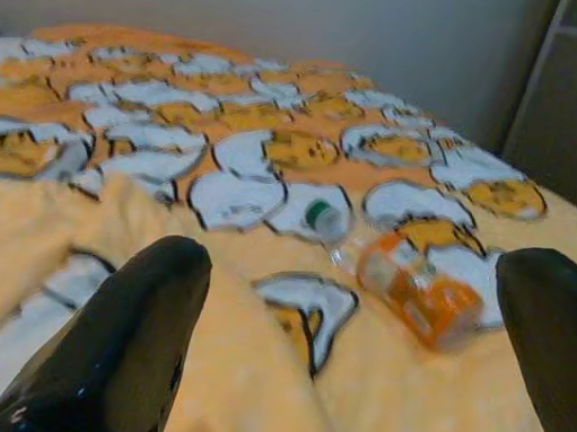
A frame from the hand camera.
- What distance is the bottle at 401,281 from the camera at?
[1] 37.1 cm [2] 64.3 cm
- 1
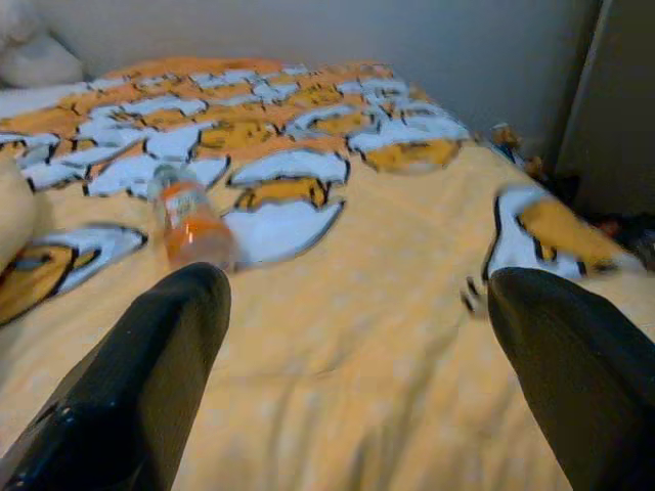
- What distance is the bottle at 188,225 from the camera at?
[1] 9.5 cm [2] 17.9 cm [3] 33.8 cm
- 3
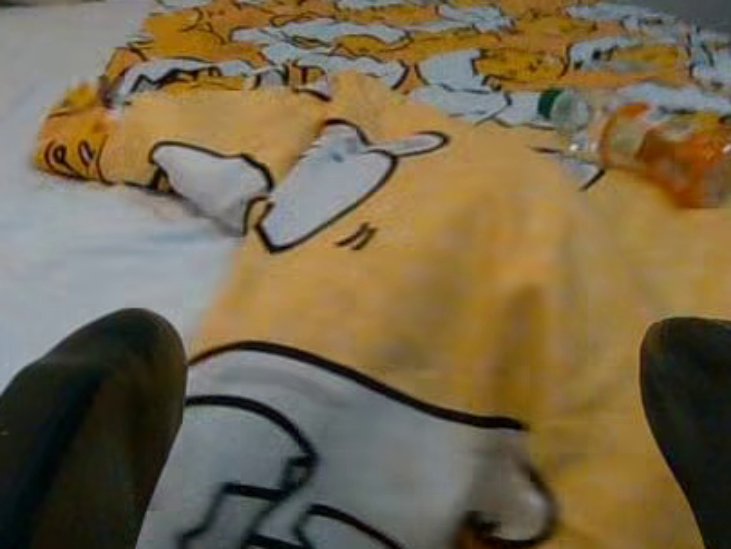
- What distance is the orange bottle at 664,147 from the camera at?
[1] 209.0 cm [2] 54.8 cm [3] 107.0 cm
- 2
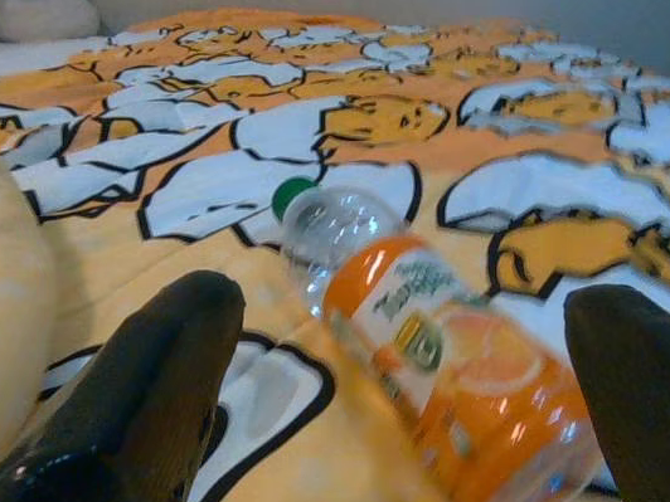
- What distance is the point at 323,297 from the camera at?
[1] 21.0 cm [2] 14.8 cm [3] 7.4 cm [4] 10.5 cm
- 1
